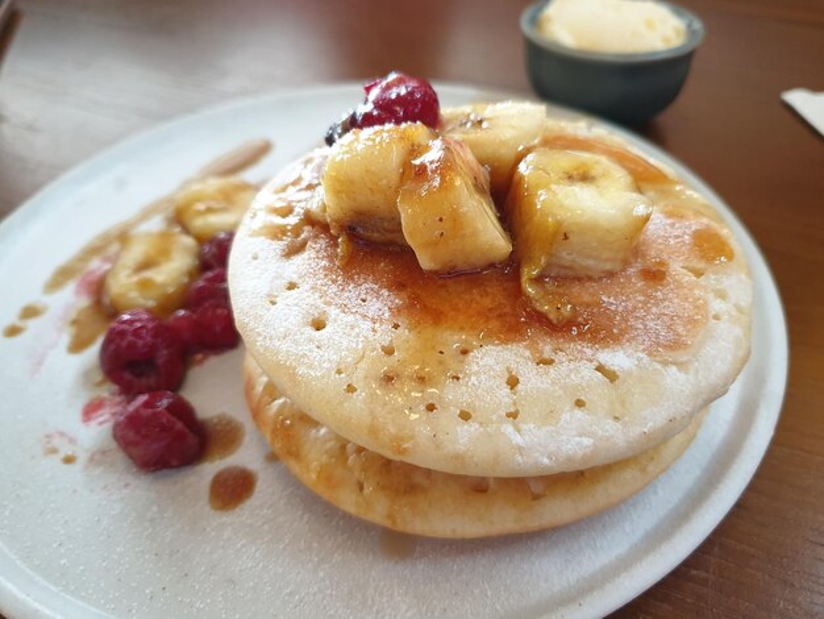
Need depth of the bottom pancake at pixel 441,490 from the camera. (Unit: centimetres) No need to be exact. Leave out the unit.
22
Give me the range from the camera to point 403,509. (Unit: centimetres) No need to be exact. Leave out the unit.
22
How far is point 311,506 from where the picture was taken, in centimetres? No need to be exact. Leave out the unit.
23
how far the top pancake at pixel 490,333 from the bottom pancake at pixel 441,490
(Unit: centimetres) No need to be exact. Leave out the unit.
4
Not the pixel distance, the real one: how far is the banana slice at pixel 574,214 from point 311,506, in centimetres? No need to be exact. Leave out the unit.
9
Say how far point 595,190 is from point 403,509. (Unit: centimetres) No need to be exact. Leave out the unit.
9
